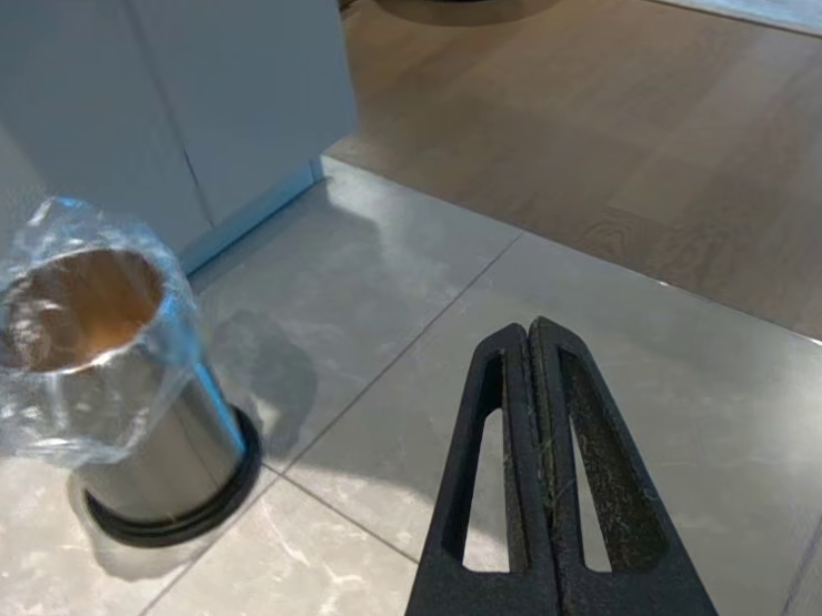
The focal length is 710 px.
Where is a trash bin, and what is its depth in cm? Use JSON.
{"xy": [101, 405], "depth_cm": 67.6}
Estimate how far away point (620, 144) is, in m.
1.38
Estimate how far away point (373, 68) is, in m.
1.62
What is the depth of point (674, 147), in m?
1.38
